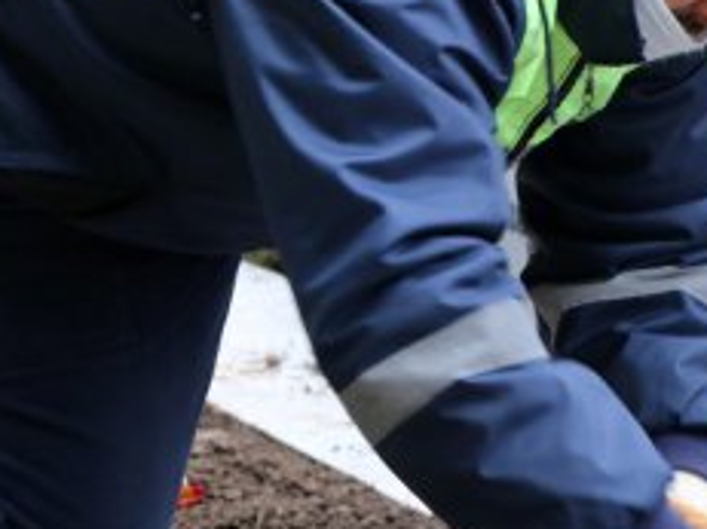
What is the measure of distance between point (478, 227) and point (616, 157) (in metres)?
0.91

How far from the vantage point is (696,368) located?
364 centimetres

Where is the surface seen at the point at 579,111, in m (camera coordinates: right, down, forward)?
(0.23, -0.16, 3.32)

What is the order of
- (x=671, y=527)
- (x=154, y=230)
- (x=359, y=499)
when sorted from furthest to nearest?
1. (x=359, y=499)
2. (x=154, y=230)
3. (x=671, y=527)

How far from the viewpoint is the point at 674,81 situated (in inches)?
141

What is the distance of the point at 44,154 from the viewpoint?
3421 mm

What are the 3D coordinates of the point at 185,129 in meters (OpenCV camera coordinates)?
(-0.17, -0.14, 3.32)

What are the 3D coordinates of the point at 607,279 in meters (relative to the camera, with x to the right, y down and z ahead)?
(0.29, 0.02, 3.70)

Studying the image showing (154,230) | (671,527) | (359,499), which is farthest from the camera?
(359,499)

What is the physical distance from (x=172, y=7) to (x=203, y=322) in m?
0.73

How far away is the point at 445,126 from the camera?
9.09ft

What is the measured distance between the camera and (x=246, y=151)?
317cm

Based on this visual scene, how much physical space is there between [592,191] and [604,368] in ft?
0.67

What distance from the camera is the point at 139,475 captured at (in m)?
3.80

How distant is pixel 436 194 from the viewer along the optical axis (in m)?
2.76

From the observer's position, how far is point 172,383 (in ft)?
12.6

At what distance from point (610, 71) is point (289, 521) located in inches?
51.5

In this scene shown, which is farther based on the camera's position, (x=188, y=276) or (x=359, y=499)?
(x=359, y=499)

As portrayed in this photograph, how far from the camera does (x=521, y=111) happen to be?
3165mm

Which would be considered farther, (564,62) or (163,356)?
(163,356)

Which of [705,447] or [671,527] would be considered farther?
[705,447]

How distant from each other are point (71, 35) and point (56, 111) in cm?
15

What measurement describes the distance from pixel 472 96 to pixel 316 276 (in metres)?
0.21
